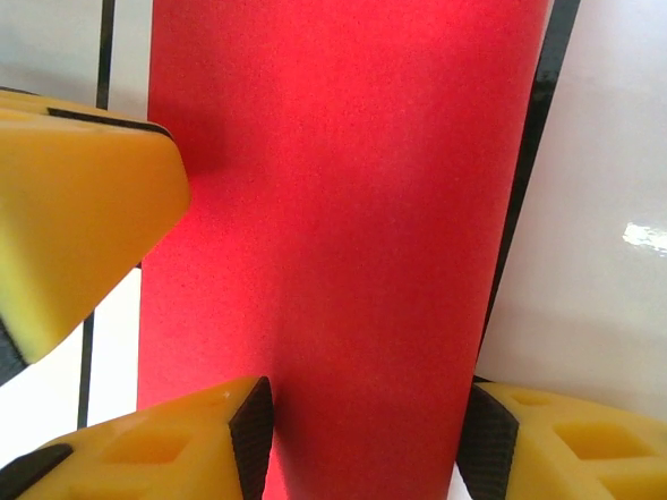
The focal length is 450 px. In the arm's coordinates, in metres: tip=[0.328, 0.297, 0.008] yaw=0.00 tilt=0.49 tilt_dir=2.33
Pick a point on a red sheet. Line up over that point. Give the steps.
Red sheet: pixel (341, 98)
Where the gripper would land: (371, 397)
Error right in the picture ≈ 0.000 m
Error up in the picture ≈ 0.059 m
Picture right, in the arm's axes = (cos(yaw), sin(yaw)) = (cos(0.00), sin(0.00)) = (1.000, 0.000)
Picture up, in the arm's axes = (-sin(yaw), cos(yaw)) = (0.000, 1.000)
Move = error right × picture right + error up × picture up = 0.000 × (1.000, 0.000) + 0.059 × (0.000, 1.000) = (0.000, 0.059) m
Goal = tip + move = (0.328, 0.297) + (0.000, 0.059) = (0.328, 0.356) m
Distance to move = √(0.000² + 0.059²) = 0.059 m
Already lined up (within 0.02 m)? 0.059 ≥ 0.02, so no
